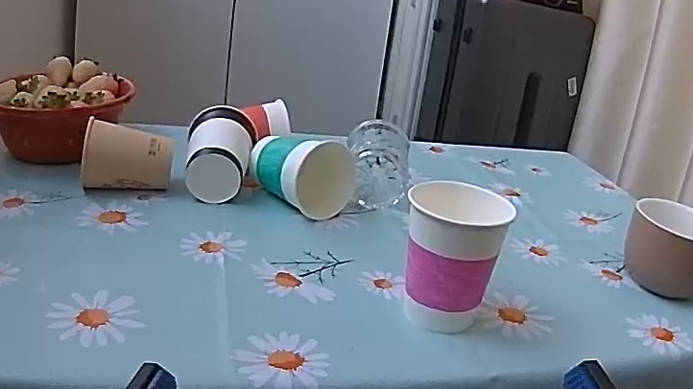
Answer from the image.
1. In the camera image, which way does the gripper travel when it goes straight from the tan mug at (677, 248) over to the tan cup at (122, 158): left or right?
left
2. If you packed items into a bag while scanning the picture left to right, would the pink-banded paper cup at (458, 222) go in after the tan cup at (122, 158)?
yes
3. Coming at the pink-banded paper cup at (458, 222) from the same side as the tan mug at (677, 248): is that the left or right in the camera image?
right
